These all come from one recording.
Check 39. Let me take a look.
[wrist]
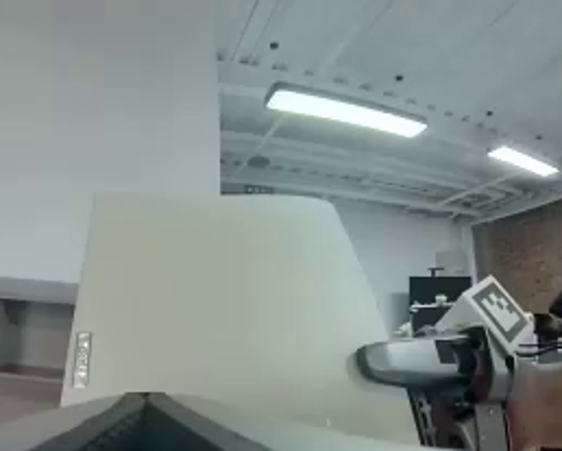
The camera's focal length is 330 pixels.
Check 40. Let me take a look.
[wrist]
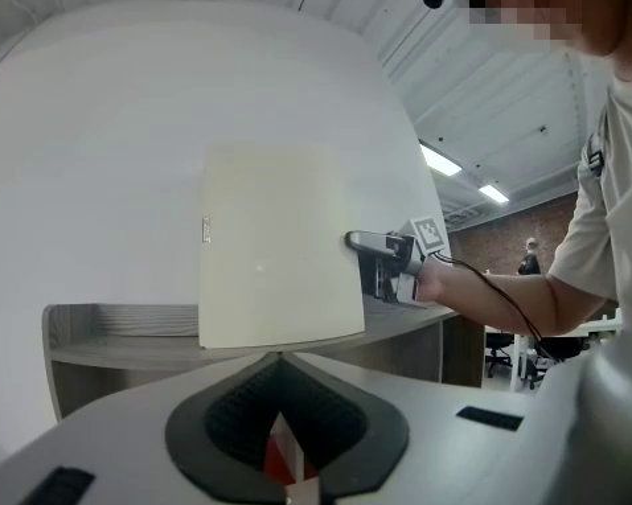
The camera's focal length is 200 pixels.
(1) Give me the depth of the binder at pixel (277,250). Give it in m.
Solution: 0.28
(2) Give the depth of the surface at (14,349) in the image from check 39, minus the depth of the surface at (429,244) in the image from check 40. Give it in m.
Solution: 0.39
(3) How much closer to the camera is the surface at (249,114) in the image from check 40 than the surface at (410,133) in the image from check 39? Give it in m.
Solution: 2.14
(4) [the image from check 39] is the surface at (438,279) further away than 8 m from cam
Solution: no
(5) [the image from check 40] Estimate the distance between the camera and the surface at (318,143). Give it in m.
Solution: 0.50
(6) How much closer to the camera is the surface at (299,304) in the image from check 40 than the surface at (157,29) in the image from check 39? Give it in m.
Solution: 0.93
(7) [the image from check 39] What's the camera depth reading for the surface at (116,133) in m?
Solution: 1.02
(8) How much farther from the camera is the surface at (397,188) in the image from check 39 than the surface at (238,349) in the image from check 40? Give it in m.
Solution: 4.69
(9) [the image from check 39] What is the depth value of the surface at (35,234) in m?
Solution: 0.82
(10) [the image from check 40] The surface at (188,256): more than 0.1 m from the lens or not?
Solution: yes
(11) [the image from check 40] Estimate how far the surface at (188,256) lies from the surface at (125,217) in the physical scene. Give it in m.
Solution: 0.15
